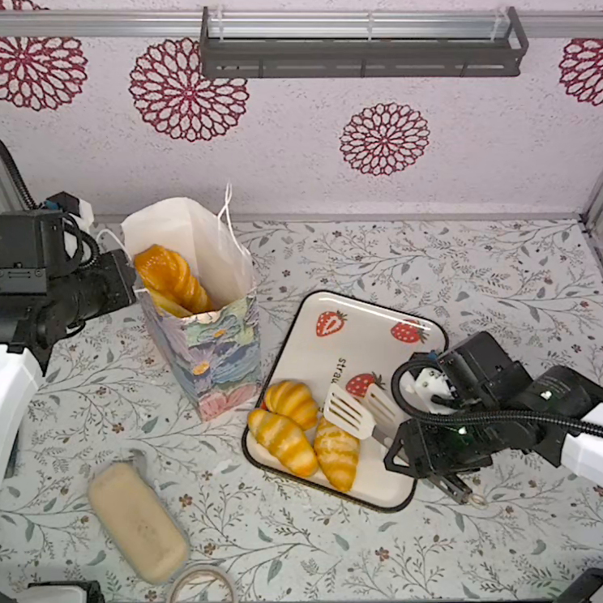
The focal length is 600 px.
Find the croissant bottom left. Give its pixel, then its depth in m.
(284, 441), 0.888 m
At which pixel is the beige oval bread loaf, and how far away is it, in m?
(130, 512), 0.833 m
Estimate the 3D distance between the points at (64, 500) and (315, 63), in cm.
74.0
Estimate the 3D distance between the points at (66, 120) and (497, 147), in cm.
81.0
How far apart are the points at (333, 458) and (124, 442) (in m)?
0.33
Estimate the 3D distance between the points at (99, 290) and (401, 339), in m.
0.57
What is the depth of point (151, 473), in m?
0.91
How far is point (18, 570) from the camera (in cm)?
82.0
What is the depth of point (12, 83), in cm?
104.0
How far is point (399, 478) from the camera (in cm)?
89.2
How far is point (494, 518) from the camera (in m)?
0.86
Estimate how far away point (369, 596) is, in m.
0.80
